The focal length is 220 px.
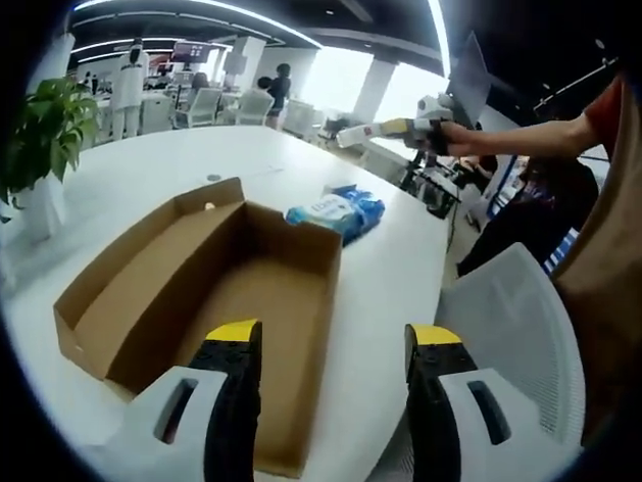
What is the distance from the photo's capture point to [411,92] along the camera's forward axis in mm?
3736

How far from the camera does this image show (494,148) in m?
0.314

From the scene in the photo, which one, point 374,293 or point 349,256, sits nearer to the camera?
point 374,293

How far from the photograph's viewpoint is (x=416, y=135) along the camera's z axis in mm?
350

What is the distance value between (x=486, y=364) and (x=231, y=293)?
0.381 m

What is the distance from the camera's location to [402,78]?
12.039 feet

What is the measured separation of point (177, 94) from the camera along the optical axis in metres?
2.042

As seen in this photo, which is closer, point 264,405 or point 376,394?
point 264,405

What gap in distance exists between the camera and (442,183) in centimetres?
93.0

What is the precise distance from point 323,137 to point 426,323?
460.2 cm

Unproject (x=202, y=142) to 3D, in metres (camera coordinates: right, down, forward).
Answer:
(-0.469, -0.380, 0.694)

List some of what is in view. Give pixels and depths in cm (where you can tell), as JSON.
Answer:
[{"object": "shoe box", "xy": [212, 288], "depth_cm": 26.5}, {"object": "soft blue pack", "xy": [337, 211], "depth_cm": 40.4}, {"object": "chair", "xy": [513, 334]}]

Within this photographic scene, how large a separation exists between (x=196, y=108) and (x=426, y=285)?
3.131 m

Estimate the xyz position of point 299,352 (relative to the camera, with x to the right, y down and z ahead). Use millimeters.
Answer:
(-27, 136, 237)

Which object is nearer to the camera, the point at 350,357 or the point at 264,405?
the point at 264,405

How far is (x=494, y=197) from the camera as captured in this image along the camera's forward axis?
3.259 metres

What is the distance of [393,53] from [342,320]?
224.74 inches

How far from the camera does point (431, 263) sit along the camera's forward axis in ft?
1.629
